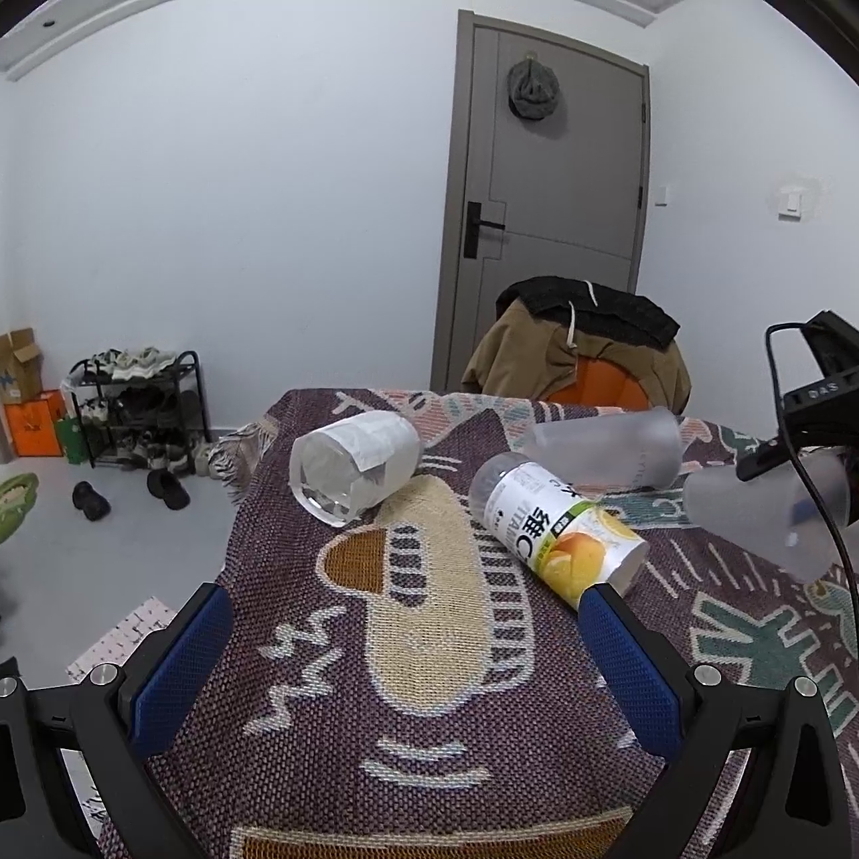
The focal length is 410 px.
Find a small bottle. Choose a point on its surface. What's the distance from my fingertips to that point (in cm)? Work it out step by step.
Where the fingertips would meet: at (402, 572), depth ≈ 13.1 cm
Small bottle: at (561, 533), depth ≈ 23.6 cm
Ahead = object depth − fingertip depth = 23.6 − 13.1 = 10.5 cm
Right of the fingertips ≈ 9.7 cm
Down from the fingertips ≈ 0.7 cm
Distance = √(ahead² + right² + down²) = √(10.5² + 9.7² + 0.7²) = 14.3 cm
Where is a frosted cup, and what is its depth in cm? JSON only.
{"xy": [617, 451], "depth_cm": 34.8}
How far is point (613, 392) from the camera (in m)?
0.999
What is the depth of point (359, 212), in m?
1.357
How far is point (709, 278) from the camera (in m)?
1.035
